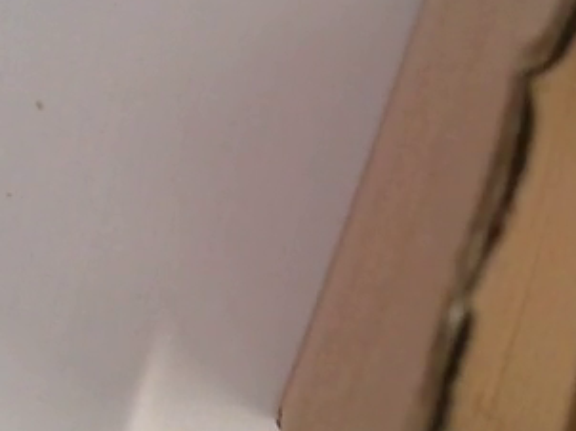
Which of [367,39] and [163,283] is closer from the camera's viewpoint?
[163,283]

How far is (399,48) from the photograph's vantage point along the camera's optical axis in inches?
8.69

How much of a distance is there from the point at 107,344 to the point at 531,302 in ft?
0.386

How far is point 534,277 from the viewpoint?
215 mm

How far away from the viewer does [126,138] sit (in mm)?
201

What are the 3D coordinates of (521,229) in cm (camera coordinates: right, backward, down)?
(6.7, -21.6, 0.4)

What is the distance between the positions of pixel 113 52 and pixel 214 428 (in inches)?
4.11

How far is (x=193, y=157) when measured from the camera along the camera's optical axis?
0.670 ft

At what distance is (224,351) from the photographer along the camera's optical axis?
0.199 m

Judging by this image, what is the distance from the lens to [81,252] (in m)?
0.195

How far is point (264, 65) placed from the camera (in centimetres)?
21.2

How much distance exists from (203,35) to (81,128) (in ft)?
0.141

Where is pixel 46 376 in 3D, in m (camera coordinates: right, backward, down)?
(-0.061, -0.189, 0.041)

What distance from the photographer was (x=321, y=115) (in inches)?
8.40

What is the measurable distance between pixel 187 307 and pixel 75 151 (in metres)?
0.051

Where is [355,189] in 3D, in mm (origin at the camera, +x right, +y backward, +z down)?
(19, -212, -7)

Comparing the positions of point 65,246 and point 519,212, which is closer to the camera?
point 65,246

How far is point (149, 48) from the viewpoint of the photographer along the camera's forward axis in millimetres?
206

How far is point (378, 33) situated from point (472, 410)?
11.1 centimetres
